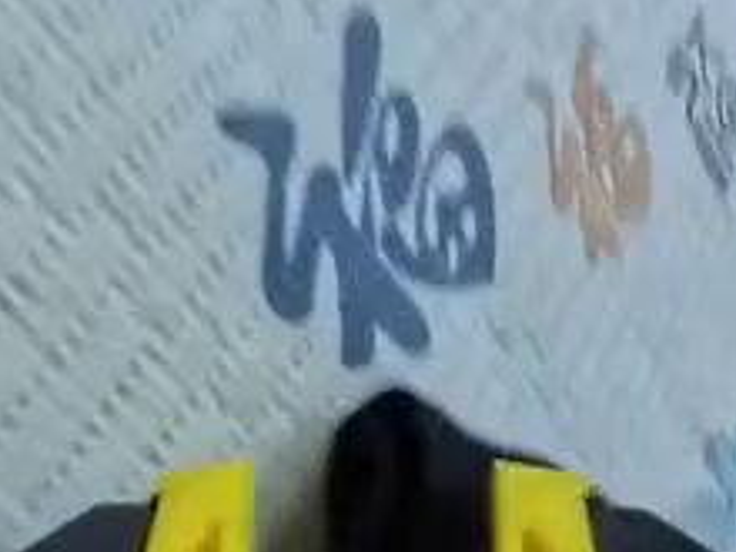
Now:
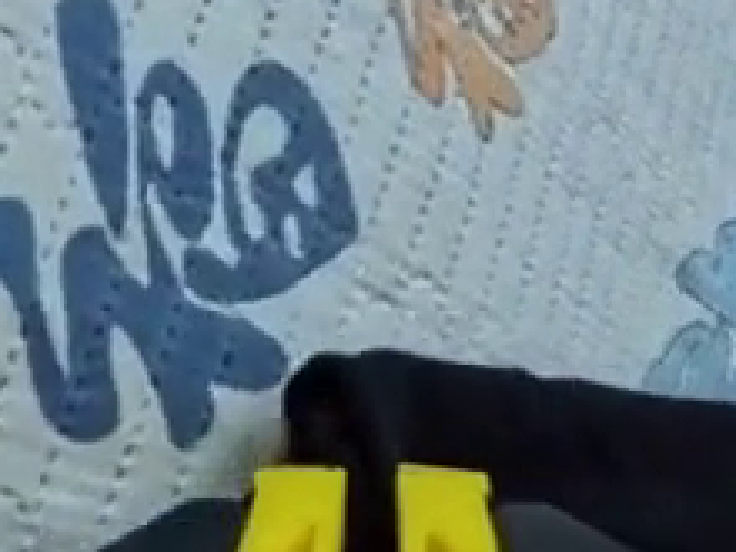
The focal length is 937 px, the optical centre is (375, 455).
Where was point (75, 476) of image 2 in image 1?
[266, 343]
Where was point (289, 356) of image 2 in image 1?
[431, 344]
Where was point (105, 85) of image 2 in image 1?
[363, 81]
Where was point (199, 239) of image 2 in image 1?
[396, 218]
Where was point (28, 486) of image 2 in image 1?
[231, 330]
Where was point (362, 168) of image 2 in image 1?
[507, 235]
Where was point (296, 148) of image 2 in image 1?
[468, 195]
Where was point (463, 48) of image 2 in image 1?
[587, 188]
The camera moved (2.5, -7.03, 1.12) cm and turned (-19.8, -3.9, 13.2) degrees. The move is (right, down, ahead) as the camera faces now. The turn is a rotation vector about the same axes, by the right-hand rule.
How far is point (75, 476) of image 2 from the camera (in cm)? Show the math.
Match in image 1: (266, 343)
Lens distortion: too large to triangulate
Estimated depth ≈ 13.2 cm
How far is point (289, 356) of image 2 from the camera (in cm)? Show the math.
Match in image 1: (431, 344)
Lens distortion: small
With the camera's turn undone = (431, 344) rotated by (19.8, 3.9, -13.2) degrees = (435, -32)
Parallax in y = -32 − 356 = -388 px
Pixels from centre = -32 − 455 = -487 px
Depth = (focal length × move down − pixels from centre × move ahead) / parallax = (937 × (-7.03) − (-487) × 1.12) / (-388) = (-6587.11 − (-545.44)) / (-388) = -6041.67 / (-388) = 15.6 cm
